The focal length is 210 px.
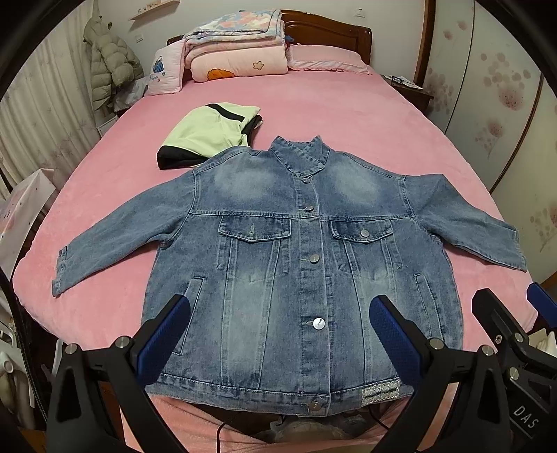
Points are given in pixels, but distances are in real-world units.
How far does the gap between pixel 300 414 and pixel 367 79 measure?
5.361 ft

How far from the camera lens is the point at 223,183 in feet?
1.494

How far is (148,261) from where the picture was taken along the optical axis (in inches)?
13.68

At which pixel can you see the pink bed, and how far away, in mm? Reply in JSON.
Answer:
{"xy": [313, 111], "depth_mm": 700}

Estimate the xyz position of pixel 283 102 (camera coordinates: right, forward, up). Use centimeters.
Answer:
(2.7, 76.2, 55.2)

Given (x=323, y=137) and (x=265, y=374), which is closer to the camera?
(x=265, y=374)

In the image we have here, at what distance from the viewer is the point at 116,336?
0.864 feet

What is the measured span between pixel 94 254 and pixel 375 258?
58.4cm

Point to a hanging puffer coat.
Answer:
(111, 59)

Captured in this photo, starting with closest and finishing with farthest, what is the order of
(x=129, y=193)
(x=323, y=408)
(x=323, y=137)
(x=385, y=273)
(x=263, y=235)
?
(x=323, y=408) < (x=385, y=273) < (x=263, y=235) < (x=129, y=193) < (x=323, y=137)

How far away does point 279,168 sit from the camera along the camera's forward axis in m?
0.481

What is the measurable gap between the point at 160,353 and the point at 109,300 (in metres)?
0.354

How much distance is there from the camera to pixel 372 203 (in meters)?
0.417

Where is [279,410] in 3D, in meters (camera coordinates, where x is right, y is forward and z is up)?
(0.003, 0.219, -0.234)

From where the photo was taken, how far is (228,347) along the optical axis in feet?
0.851

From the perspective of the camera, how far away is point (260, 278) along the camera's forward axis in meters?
0.320

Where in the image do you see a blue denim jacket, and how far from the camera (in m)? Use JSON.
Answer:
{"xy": [296, 264], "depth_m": 0.338}

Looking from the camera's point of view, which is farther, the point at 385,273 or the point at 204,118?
the point at 204,118

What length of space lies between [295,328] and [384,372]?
5.94 inches

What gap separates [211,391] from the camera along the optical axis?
0.227 m
